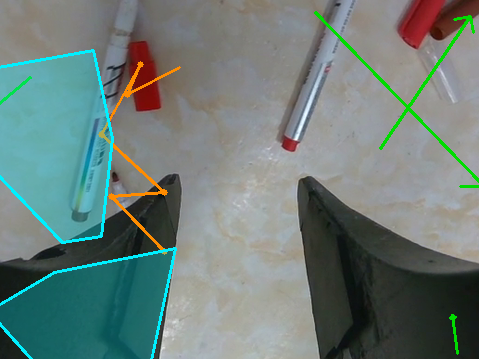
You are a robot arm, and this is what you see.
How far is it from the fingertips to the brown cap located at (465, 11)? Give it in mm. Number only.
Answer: 162
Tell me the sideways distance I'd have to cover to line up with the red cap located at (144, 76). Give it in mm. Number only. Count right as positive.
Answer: -48
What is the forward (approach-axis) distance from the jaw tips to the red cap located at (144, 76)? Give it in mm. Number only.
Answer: 57
